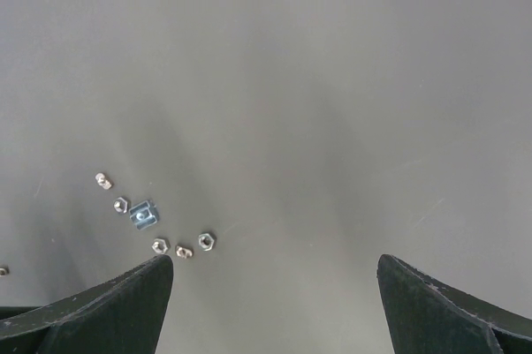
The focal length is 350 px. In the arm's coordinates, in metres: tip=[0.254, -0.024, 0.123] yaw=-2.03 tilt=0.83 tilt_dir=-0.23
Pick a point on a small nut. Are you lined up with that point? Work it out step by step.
Small nut: pixel (160, 246)
Spot straight below the gripper: (312, 231)
Gap right in the picture ≈ -0.126 m
Gap up in the picture ≈ -0.018 m
Picture right, in the arm's axes = (cos(yaw), sin(yaw)) = (cos(-2.03), sin(-2.03)) = (-0.443, -0.896)
Picture up, in the arm's axes = (-sin(yaw), cos(yaw)) = (0.896, -0.443)
Move = gap right × picture right + gap up × picture up = -0.126 × (-0.443, -0.896) + (-0.018) × (0.896, -0.443) = (0.040, 0.121) m
Goal = tip + move = (0.254, -0.024) + (0.040, 0.121) = (0.294, 0.097) m
Length of the move = √(0.040² + 0.121²) = 0.127 m
Lined up (within 0.02 m)? 0.127 ≥ 0.02, so no
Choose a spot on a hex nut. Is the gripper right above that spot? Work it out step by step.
Hex nut: pixel (120, 203)
Spot straight below the gripper: (312, 231)
Gap right in the picture ≈ -0.161 m
Gap up in the picture ≈ 0.017 m
Picture right, in the arm's axes = (cos(yaw), sin(yaw)) = (cos(-2.03), sin(-2.03)) = (-0.443, -0.896)
Picture up, in the arm's axes = (-sin(yaw), cos(yaw)) = (0.896, -0.443)
Move = gap right × picture right + gap up × picture up = -0.161 × (-0.443, -0.896) + 0.017 × (0.896, -0.443) = (0.087, 0.137) m
Goal = tip + move = (0.254, -0.024) + (0.087, 0.137) = (0.341, 0.113) m
Length of the move = √(0.087² + 0.137²) = 0.162 m
Lined up (within 0.02 m)? 0.162 ≥ 0.02, so no
